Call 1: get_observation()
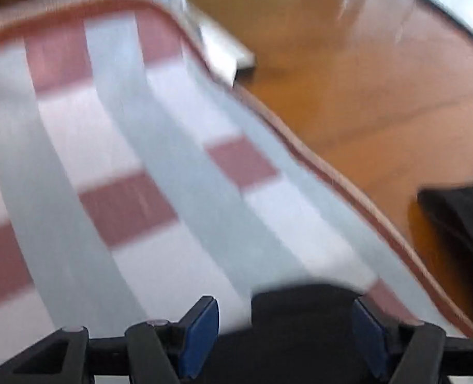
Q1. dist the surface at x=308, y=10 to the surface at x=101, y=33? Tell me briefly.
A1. They're about 526 millimeters apart.

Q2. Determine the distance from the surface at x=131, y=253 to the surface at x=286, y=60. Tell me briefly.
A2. Around 415 millimeters.

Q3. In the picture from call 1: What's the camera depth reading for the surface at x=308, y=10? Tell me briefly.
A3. Depth: 768 millimeters.

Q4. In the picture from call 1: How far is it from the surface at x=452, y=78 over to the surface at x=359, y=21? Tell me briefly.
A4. I'd say 268 millimeters.

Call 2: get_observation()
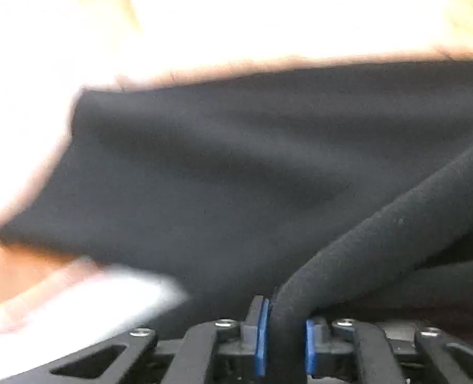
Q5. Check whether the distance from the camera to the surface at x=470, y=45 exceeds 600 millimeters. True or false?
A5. False.

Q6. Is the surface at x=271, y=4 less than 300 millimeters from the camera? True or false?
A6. False.

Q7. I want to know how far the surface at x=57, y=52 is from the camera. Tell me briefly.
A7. The surface at x=57, y=52 sits about 740 millimeters away.

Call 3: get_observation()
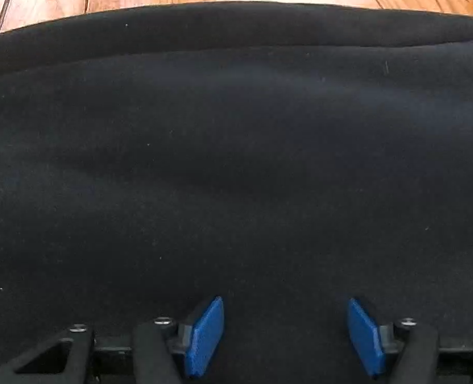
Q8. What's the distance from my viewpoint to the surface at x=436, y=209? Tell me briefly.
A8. Somewhere near 189 millimeters.

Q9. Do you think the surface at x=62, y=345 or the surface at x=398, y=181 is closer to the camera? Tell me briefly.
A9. Looks like the surface at x=62, y=345.

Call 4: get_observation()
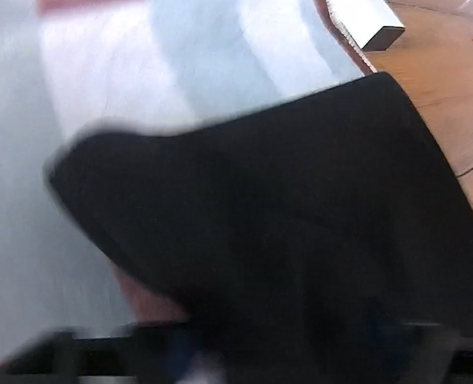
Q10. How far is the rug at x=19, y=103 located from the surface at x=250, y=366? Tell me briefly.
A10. About 179 millimeters.

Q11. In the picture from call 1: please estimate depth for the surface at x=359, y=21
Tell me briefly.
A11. Roughly 828 millimeters from the viewpoint.

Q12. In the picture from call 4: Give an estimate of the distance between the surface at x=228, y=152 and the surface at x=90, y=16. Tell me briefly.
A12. Looks like 129 millimeters.

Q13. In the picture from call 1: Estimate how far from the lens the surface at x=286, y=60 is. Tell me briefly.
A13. Looks like 582 millimeters.

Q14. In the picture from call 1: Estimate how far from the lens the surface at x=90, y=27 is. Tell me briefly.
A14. Close to 390 millimeters.

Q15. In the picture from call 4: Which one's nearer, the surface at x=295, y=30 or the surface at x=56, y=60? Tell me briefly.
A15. Should be the surface at x=56, y=60.

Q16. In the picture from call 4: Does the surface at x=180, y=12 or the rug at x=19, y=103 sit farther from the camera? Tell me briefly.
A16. My answer is the surface at x=180, y=12.

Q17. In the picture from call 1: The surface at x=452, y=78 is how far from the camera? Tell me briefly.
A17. Depth: 818 millimeters.

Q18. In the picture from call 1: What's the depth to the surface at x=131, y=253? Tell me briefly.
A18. I'd say 297 millimeters.

